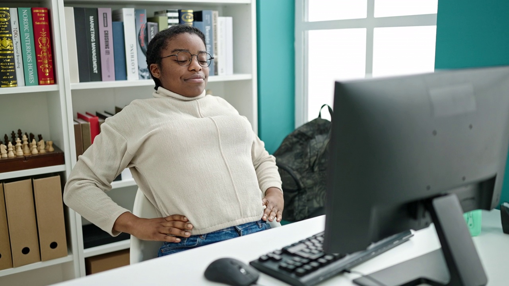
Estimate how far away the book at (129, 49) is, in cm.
218.2
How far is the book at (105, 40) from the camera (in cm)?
212.6
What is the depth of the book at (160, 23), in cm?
223.4
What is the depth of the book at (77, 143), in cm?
211.9
